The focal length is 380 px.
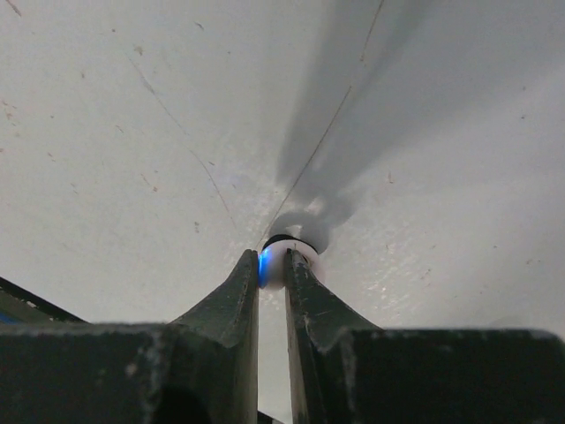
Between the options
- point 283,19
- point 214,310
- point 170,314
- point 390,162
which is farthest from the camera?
point 170,314

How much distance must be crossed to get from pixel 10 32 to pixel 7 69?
0.018 m

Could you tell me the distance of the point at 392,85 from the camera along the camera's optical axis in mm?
114

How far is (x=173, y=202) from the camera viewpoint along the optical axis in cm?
17.6

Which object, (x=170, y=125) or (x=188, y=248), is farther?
(x=188, y=248)

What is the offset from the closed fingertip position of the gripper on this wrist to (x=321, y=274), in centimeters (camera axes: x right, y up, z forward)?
(2.2, -1.1, 2.6)

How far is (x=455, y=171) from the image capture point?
0.415ft

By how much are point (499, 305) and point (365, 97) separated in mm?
108

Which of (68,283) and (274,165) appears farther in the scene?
(68,283)

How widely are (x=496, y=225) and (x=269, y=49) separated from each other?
0.099 metres

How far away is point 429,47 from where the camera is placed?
104 millimetres

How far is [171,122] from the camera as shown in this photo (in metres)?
0.146

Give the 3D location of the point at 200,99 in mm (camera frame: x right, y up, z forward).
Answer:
(-29, 40, 135)

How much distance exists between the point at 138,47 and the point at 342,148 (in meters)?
0.079

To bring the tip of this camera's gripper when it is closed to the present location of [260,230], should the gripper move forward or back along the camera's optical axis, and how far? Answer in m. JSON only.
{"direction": "forward", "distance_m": 0.023}

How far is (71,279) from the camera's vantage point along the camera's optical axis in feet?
0.858

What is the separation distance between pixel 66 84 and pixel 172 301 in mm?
143

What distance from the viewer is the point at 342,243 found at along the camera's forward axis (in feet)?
0.534

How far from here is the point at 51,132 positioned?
0.168 m

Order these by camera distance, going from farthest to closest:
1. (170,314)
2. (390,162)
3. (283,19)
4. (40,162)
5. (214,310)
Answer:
(170,314), (40,162), (390,162), (283,19), (214,310)

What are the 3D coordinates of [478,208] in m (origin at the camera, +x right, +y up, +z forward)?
(0.068, 0.001, 0.133)

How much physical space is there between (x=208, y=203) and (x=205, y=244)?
29 mm

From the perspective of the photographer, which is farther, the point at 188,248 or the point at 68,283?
the point at 68,283

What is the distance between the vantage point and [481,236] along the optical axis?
0.461 feet

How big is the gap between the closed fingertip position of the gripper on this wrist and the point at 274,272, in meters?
0.013

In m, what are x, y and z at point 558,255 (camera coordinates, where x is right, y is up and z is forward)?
(0.099, -0.016, 0.137)

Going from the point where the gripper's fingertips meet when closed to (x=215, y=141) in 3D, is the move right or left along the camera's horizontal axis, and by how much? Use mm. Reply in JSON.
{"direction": "left", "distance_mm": 22}
